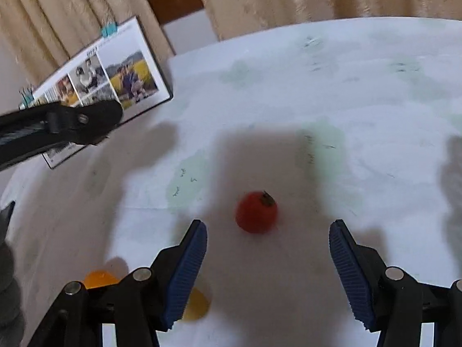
(1) Is the cherry tomato at <256, 212> too wide to fit in the gripper, which opens to 2 in? (yes/no)
Solution: no
(2) Relative to the small yellowish fruit at <197, 305>, where is the cherry tomato at <256, 212> along the camera's left/right, up/down and forward/back axes?
Solution: 1.4 in to the right; 2.2 in up; 1.0 in forward
